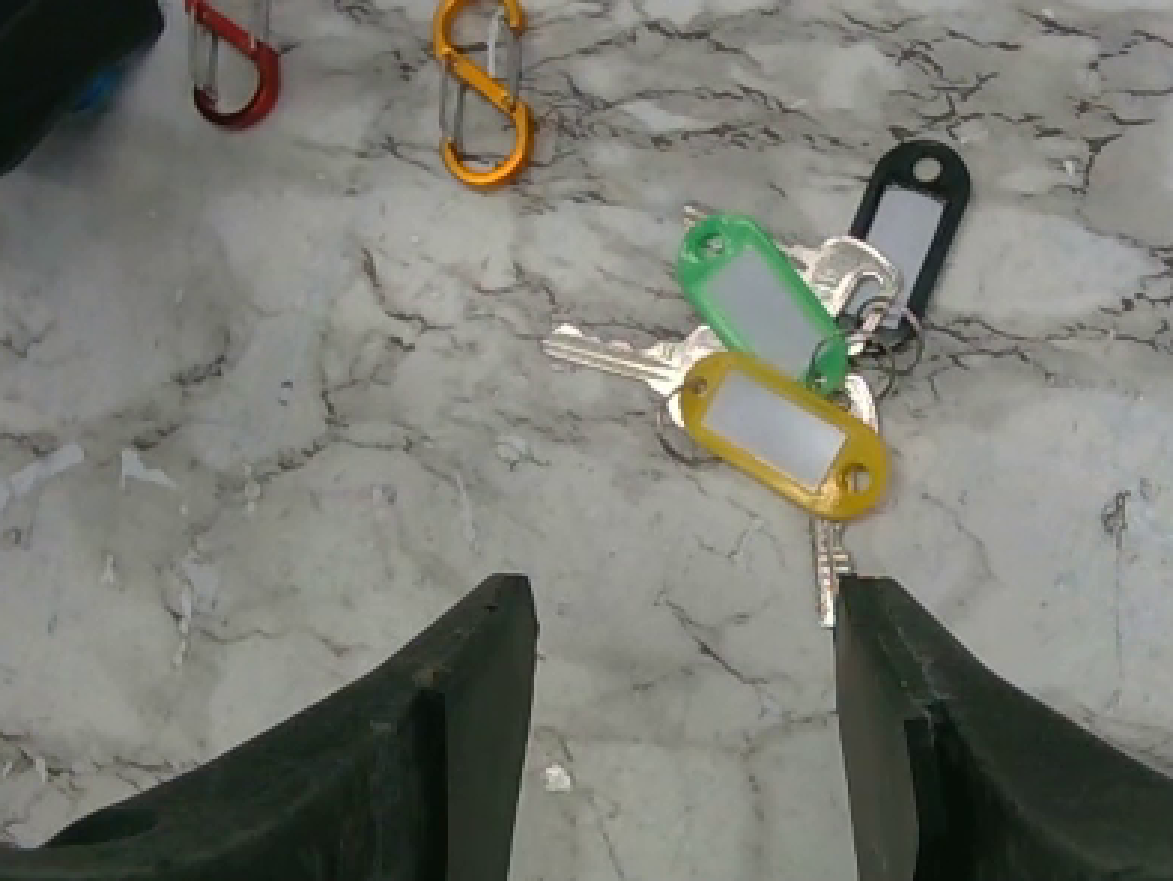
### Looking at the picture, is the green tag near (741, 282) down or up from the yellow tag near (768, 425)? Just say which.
up

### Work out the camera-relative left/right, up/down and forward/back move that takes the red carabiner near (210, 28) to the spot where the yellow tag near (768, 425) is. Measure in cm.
13.9 centimeters to the right, 10.1 centimeters down and 4.3 centimeters back

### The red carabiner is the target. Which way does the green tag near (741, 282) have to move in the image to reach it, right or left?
left

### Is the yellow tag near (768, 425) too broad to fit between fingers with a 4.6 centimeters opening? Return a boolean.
false

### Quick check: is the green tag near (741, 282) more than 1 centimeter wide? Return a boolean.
true

